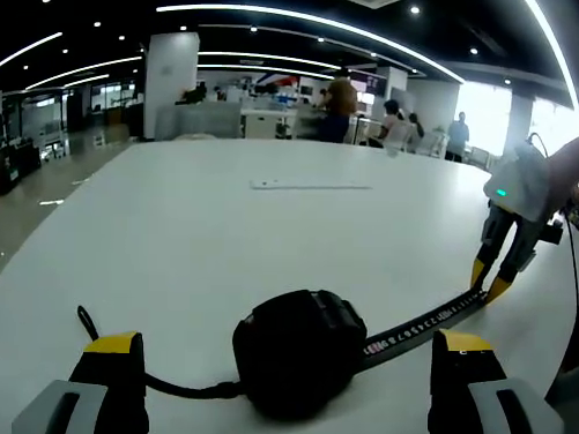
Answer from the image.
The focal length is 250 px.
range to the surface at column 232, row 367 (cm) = 17
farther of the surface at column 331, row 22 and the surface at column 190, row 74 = surface at column 190, row 74
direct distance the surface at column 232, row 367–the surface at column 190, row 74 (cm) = 581
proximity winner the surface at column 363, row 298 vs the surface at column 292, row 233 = surface at column 363, row 298
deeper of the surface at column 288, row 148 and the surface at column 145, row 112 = surface at column 145, row 112
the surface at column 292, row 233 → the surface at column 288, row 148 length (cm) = 64
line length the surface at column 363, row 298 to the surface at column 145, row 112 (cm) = 575
